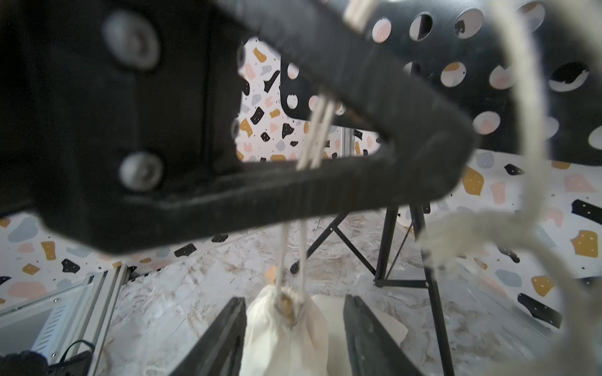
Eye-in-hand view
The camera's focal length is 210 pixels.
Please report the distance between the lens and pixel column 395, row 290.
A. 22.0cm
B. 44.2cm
B.
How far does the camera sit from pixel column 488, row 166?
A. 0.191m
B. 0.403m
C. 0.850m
B.
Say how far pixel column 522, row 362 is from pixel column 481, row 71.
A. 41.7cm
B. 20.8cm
A.
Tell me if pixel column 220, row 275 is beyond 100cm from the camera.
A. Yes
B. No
B.
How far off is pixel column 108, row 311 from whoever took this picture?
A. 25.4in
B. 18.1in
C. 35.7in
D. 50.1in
B.
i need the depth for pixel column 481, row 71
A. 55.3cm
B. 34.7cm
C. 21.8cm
C.
